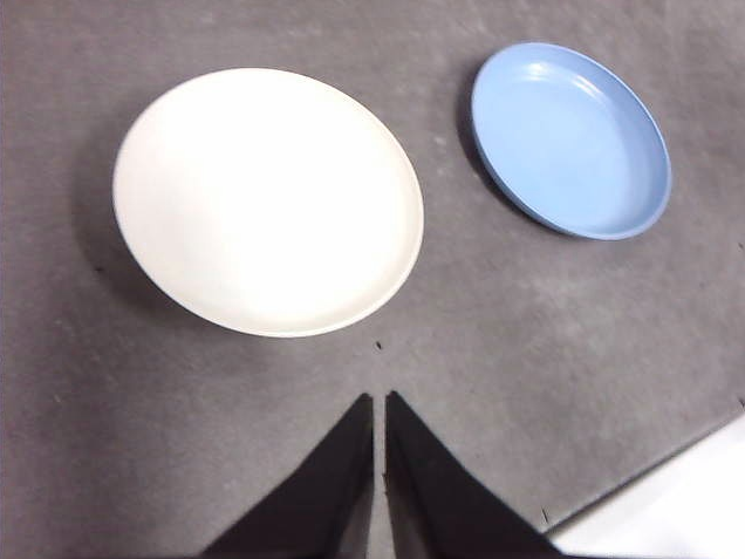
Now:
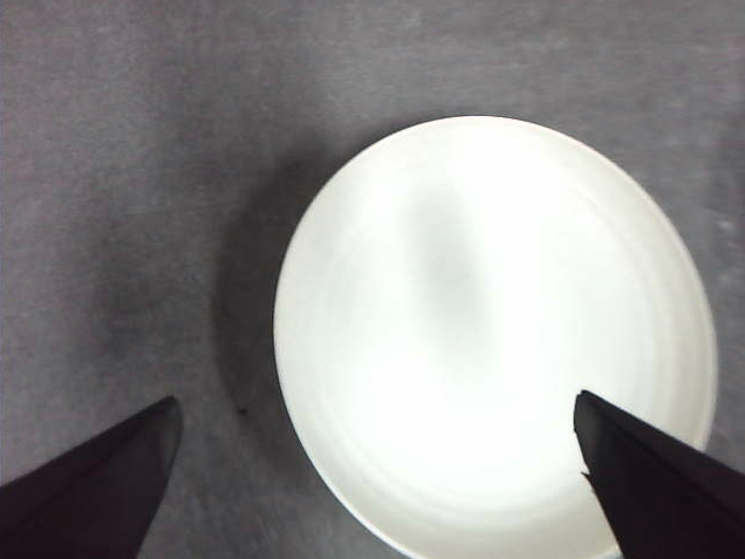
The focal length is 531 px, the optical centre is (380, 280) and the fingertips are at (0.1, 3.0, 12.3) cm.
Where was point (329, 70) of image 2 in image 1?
[147, 51]
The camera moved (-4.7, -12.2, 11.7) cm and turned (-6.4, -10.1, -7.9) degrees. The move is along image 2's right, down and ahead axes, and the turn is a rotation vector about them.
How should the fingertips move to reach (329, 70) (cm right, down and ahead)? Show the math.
Match in image 1: (147, 51)
Lens distortion: small
Corrected for the turn = (147, 51) rotated by (6.4, 10.1, 7.9) degrees = (278, -32)
Disparity in y = -32 − 70 = -102 px
Pixels from centre = -32 − 280 = -312 px
Depth = (focal length × move down − pixels from centre × move ahead) / disparity = (531 × (-12.2) − (-312) × 11.7) / (-102) = (-6478.2 − (-3650.4)) / (-102) = -2827.8 / (-102) = 27.7 cm
Right of the camera = (x − centre x) × depth / focal length = (329 − 380) × 27.7 / 531 = -2.7 cm
Down from the camera = (y − centre y) × depth / focal length = (70 − 280) × 27.7 / 531 = -11.0 cm
From the fingertips = (right, down, depth) − fingertips = (-2.7, -11.0, 27.7) − (0.1, 3.0, 12.3) = (-2.8, -14.0, 15.4) cm
Would the fingertips close on that exact spot? no
